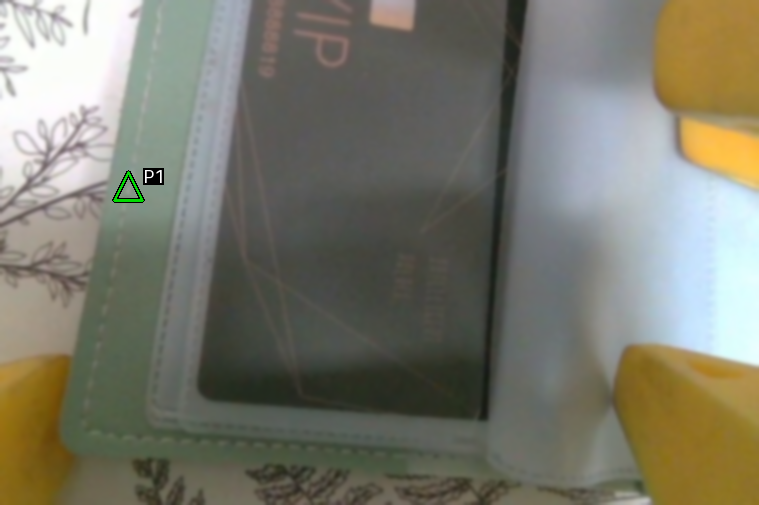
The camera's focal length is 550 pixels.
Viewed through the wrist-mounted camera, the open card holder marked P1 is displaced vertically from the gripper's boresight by twenty-nine millimetres up.
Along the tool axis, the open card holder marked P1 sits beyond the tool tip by thirteen millimetres.
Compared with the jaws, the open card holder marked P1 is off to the left.
